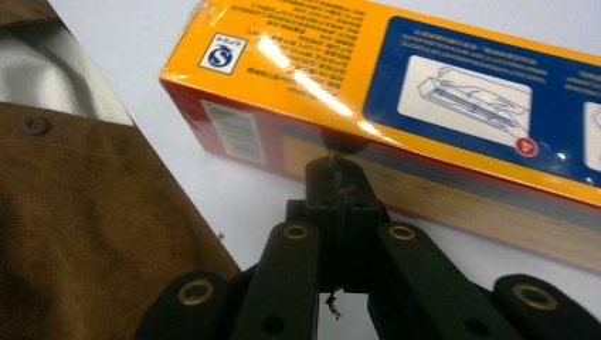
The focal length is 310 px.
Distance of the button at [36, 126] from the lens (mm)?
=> 190mm
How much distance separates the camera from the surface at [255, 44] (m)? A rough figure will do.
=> 0.11m
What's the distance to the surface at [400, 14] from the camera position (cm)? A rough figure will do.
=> 11cm
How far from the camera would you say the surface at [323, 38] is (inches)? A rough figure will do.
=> 4in
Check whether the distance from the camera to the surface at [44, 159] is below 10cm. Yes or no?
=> no
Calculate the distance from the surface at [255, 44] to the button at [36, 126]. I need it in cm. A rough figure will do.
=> 17cm
